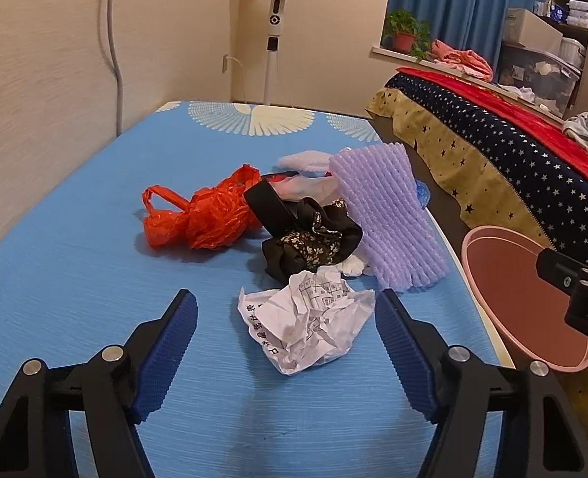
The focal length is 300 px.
how much behind point x=77, y=300 is point x=147, y=140
Measure in millimetres. Answer in a sentence. The extra depth of point x=147, y=140 over point x=77, y=300 is 227 millimeters.
Give me the depth of point x=211, y=365. Measure in millimetres. Answer in a sentence. The range from the camera to point x=211, y=365 is 180 millimeters.
From where this photo was taken, how far away is point x=267, y=176, in millimetres? Answer in a sentence. From the lens, point x=267, y=176 is about 375 millimeters away.
Please tell me the depth of point x=355, y=444 as seen from the camera. Measure in millimetres. Answer in a sentence. The distance between the camera and point x=355, y=444 comes out to 147 millimeters.
